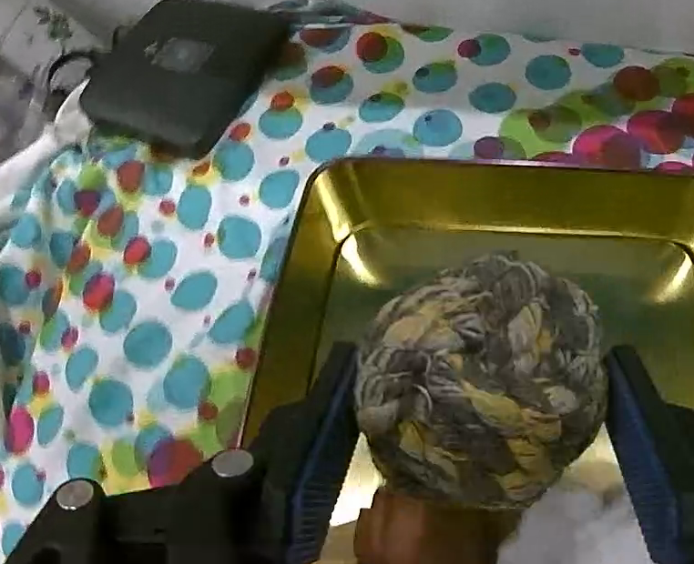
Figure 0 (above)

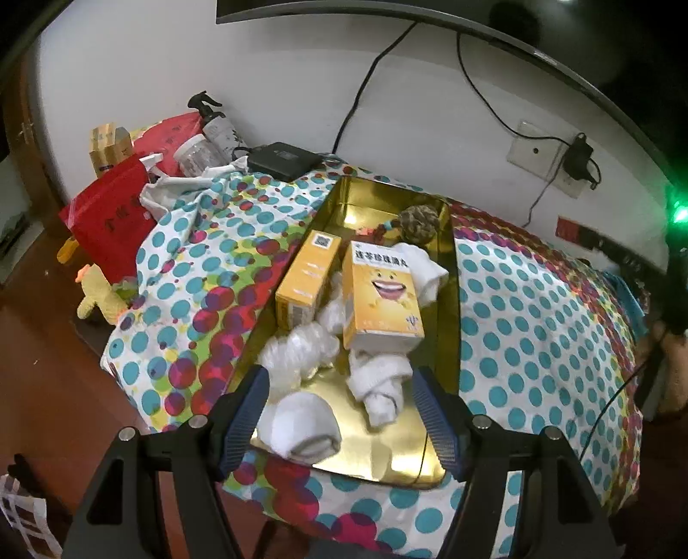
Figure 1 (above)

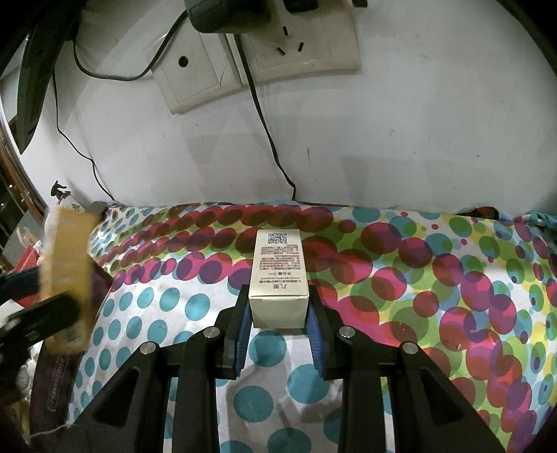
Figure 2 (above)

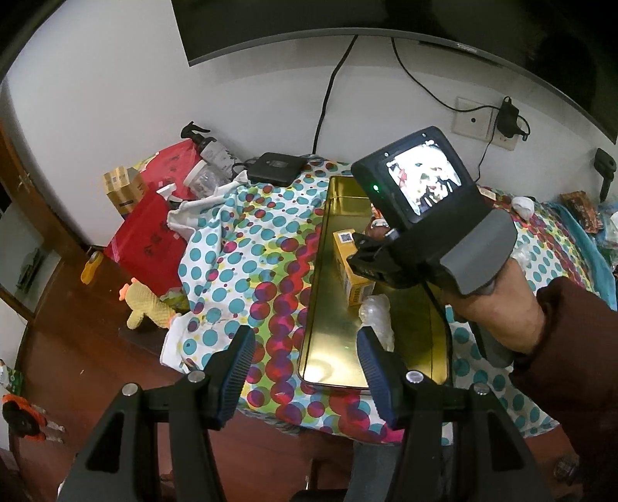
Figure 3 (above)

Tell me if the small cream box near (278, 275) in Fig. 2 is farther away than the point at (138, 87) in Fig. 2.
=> no
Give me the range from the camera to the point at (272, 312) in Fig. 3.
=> 31.0 cm
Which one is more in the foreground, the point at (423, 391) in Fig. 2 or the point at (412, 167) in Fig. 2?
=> the point at (423, 391) in Fig. 2
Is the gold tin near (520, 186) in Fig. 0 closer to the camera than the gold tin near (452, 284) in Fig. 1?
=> yes
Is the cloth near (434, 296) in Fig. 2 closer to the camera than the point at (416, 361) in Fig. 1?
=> yes
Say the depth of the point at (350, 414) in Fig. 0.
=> 11.1 cm
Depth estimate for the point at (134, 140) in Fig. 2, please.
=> 20.6 cm
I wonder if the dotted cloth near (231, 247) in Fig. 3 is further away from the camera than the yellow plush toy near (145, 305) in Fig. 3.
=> no
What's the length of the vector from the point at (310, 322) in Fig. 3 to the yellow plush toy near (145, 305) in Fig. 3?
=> 41.5 cm
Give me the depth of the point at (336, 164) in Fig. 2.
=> 16.2 cm
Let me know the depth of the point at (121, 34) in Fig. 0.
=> 35.1 cm
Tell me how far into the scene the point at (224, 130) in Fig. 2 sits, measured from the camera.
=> 16.8 cm
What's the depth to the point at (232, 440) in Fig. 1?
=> 7.1 cm
